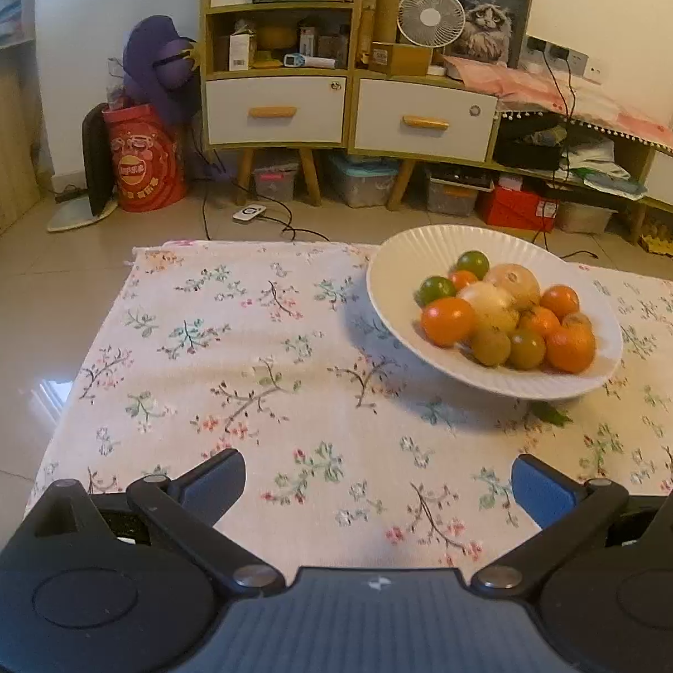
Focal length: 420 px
The breadth of the orange tomato at (448, 321) is about 3.7 cm.
Between the orange tomato at (448, 321) and the white plate, the nearer to the camera turns out to be the orange tomato.
From the look of it, the green tomato at (436, 288) is 30.6 cm from the camera.
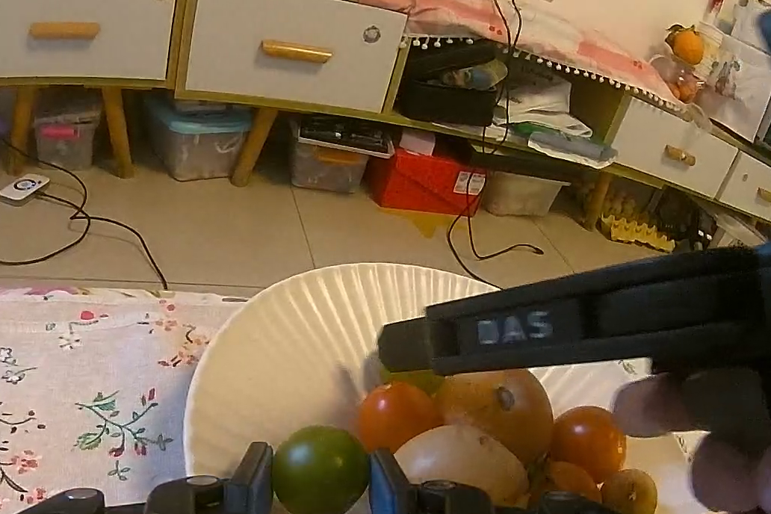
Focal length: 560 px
The breadth of the green tomato at (321, 468) is about 2.6 cm.
Between the orange tomato at (587, 438) and the green tomato at (321, 468), the nearer to the camera turns out to be the green tomato.
From the look of it, the white plate is 21.4 cm from the camera.
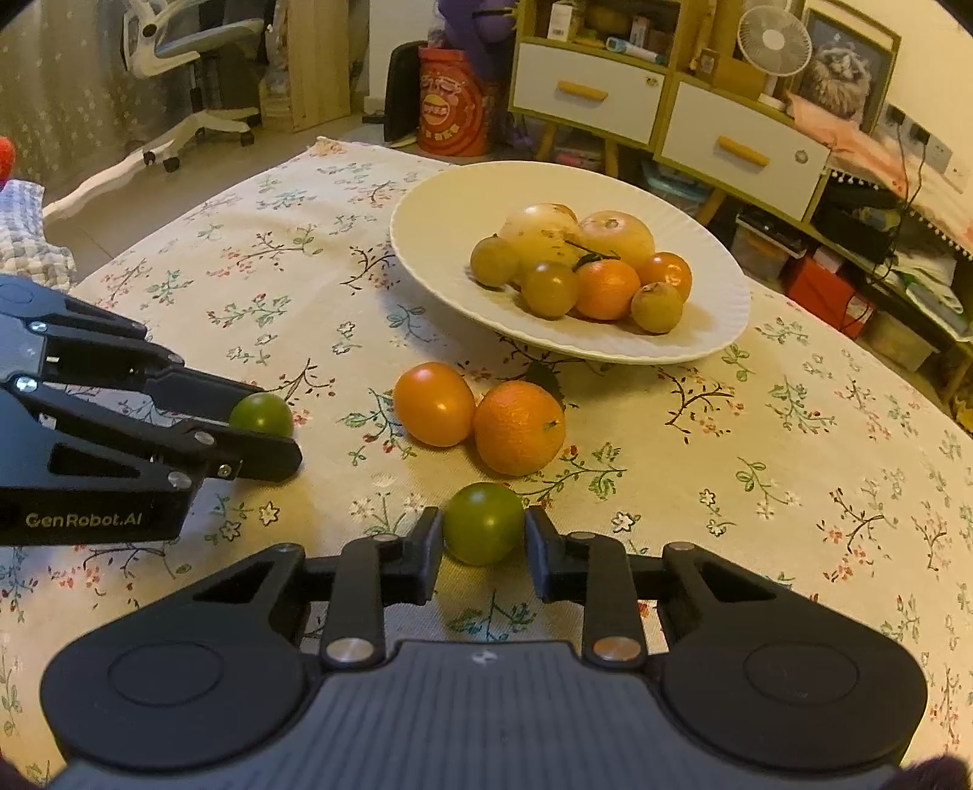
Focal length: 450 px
The breadth of the bigger pale orange fruit at (518, 420) is about 3.5 cm.
Between the orange tomato at (433, 404) and the white plate, the nearer to the camera turns out to be the orange tomato.
From the look of it, the bigger pale orange fruit at (518, 420) is 16.6 cm from the camera.
